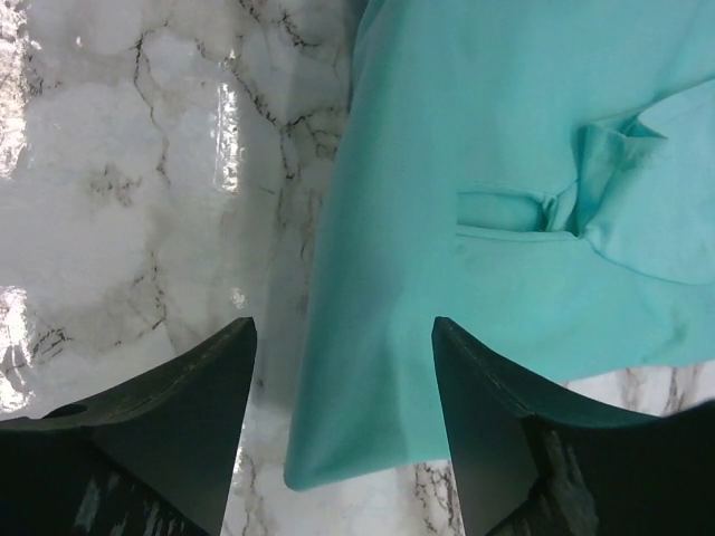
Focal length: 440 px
the fabric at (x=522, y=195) z distance from camera ... 0.227 m
the fabric offset left or right of the gripper ... 0.091 m to the right
